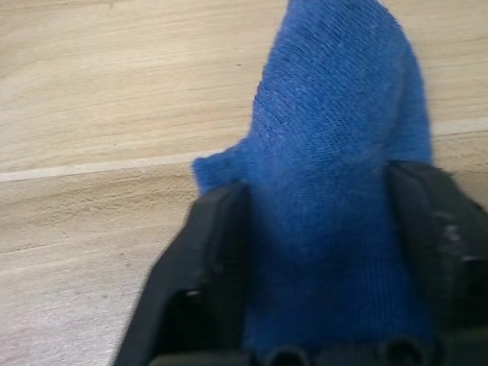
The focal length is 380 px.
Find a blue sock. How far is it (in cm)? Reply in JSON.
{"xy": [340, 110], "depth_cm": 9.4}
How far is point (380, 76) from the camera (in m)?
0.10
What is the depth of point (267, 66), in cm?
10.5
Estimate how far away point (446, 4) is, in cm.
14.4
